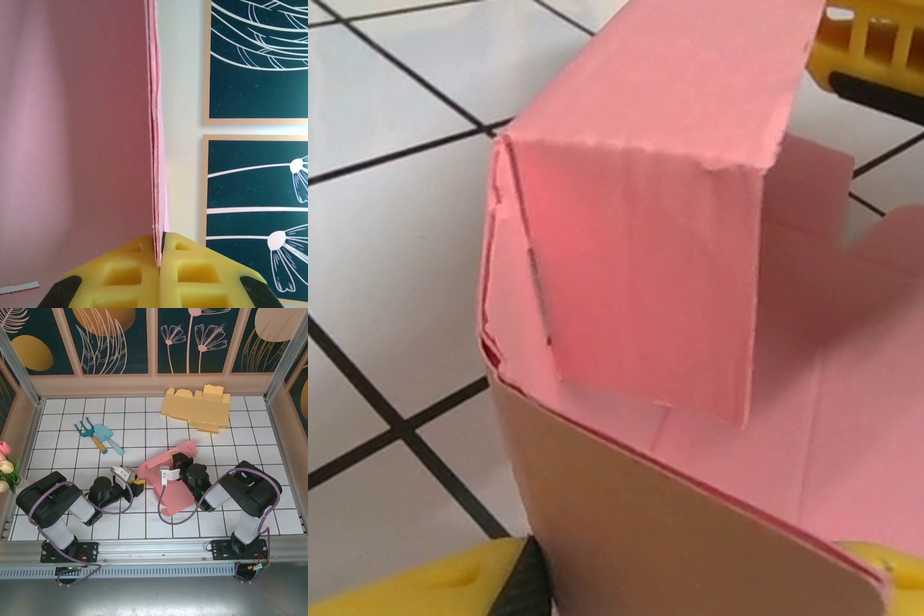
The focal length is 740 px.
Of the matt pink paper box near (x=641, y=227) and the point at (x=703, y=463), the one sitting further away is the point at (x=703, y=463).
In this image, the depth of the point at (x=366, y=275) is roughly 8.5 inches.
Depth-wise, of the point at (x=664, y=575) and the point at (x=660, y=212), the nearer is the point at (x=664, y=575).
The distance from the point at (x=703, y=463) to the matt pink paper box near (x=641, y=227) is 3.8 inches.
